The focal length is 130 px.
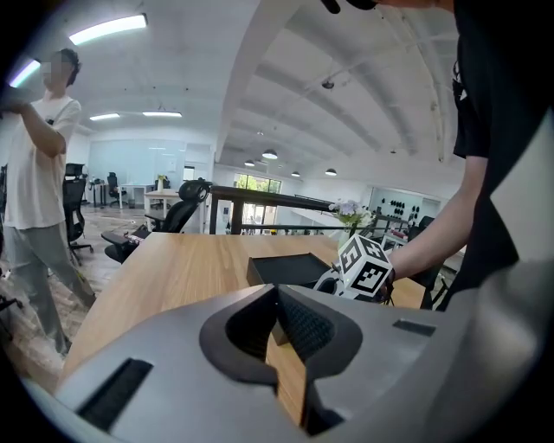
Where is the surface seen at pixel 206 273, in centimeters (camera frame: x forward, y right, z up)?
(37.8, -22.8, -17.0)

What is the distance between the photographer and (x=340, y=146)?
4.82 metres

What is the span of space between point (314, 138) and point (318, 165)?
90.17 inches

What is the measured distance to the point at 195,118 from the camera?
10.657ft

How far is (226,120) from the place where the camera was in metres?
1.97

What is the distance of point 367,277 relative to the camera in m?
0.18

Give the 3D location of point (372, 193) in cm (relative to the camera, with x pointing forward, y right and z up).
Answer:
(576.6, 490.0, 145.2)

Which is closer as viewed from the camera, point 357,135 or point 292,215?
point 357,135

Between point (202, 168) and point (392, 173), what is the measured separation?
7677 millimetres

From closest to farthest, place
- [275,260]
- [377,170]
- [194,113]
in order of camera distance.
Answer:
[275,260] < [194,113] < [377,170]

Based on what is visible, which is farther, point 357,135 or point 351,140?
point 351,140

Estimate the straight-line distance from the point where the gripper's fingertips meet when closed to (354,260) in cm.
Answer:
15.2

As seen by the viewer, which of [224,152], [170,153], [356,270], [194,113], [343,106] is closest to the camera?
[356,270]

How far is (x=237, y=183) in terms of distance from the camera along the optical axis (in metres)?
6.18

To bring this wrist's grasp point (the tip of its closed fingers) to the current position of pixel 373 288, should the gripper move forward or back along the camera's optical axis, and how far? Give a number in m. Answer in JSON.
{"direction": "forward", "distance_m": 0.074}

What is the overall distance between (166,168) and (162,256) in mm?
5217

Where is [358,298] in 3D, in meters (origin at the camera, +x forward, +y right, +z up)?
(0.196, 0.149, -0.139)

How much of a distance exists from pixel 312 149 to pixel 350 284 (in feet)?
21.34

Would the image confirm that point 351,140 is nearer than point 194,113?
No

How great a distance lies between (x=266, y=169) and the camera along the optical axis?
21.138 ft

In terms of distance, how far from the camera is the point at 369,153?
4.71 meters

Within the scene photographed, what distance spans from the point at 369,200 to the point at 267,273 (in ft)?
23.88

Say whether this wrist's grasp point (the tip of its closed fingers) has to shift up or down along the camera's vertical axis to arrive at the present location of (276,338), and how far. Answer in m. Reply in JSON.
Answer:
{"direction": "down", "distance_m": 0.177}

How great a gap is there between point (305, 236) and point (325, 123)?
176.86 inches

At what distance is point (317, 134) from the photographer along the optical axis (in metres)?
4.30

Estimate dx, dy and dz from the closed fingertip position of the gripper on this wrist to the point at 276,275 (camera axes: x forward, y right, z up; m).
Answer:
(0.233, -0.009, -0.095)

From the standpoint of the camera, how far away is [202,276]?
361 millimetres
